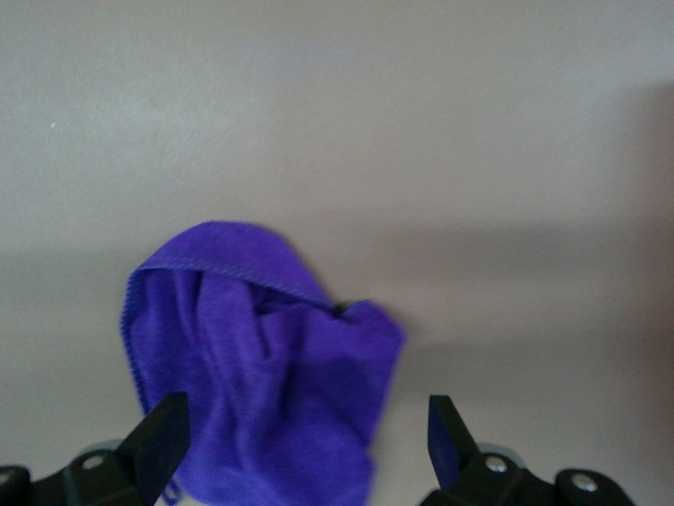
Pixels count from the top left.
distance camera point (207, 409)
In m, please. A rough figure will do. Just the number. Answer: 0.23
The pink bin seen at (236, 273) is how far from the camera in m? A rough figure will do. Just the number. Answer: not found
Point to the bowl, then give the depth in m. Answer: bowl not visible
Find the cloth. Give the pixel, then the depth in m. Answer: (263, 357), 0.20 metres
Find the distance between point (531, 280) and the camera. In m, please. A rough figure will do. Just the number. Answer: 0.22
